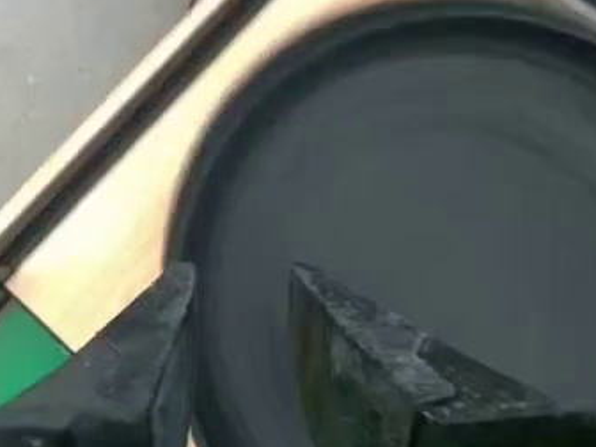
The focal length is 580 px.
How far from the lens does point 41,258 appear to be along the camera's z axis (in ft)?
0.726

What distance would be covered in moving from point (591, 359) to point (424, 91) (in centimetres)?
11.2

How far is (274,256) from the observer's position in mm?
209

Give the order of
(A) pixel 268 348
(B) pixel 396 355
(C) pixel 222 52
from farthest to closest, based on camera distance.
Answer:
(C) pixel 222 52 > (A) pixel 268 348 > (B) pixel 396 355

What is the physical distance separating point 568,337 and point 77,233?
188 mm

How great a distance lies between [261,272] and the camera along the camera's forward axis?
20.7 centimetres

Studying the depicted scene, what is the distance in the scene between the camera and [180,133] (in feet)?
0.773

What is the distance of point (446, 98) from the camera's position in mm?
226

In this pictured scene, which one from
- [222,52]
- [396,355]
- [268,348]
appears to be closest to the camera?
[396,355]

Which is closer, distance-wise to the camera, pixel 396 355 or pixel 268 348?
pixel 396 355

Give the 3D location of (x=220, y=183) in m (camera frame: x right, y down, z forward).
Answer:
(-0.028, -0.014, 0.206)

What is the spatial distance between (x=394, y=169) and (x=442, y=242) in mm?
31

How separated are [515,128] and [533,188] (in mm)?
23

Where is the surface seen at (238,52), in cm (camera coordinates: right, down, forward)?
(-2.6, -7.4, 24.4)

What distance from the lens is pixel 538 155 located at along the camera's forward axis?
0.755ft

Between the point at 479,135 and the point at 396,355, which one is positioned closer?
the point at 396,355

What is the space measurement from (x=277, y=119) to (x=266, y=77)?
0.053ft

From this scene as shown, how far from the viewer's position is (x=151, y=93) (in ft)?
0.803

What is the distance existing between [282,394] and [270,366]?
0.035 feet

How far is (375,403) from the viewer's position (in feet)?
0.237

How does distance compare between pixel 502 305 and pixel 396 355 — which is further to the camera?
pixel 502 305

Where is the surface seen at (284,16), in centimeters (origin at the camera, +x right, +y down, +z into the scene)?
(-0.6, -8.9, 24.7)

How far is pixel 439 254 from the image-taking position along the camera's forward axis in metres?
0.220
